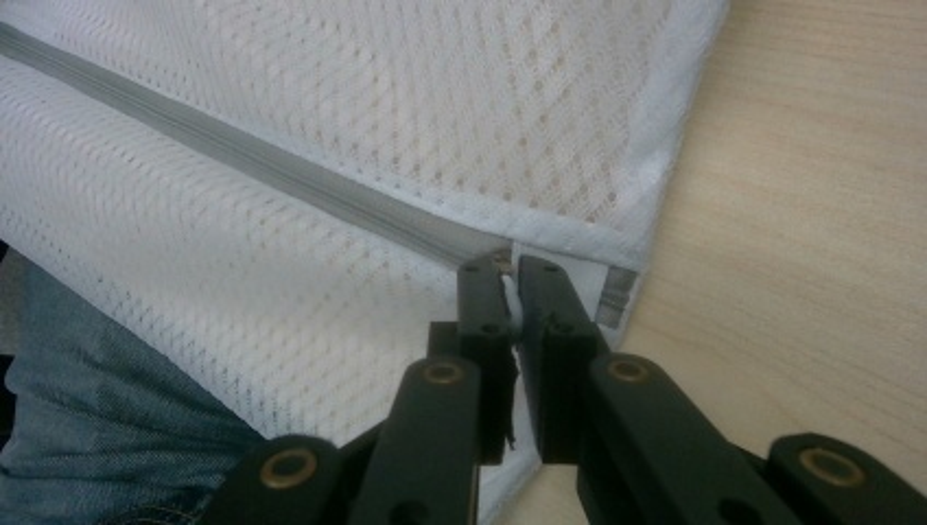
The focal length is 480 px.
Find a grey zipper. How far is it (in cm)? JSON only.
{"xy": [438, 237], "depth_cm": 16.6}
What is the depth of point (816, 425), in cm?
11.5
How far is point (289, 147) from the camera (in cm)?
19.5
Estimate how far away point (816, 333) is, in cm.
11.6
